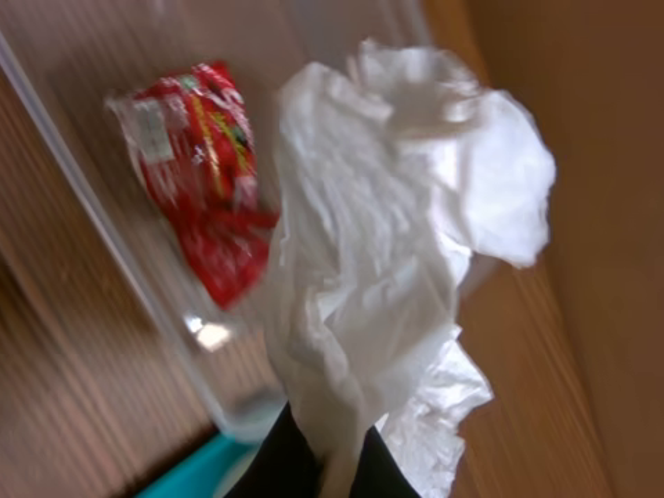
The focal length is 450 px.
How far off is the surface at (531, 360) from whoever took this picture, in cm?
42.9 centimeters or so.
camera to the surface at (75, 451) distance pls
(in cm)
Approximately 25.0 centimeters.
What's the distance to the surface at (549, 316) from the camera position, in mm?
Approximately 439 millimeters.
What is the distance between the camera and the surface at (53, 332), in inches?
It's 9.6 inches away.
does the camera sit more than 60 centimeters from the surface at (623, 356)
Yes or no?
no
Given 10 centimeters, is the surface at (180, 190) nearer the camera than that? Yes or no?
no
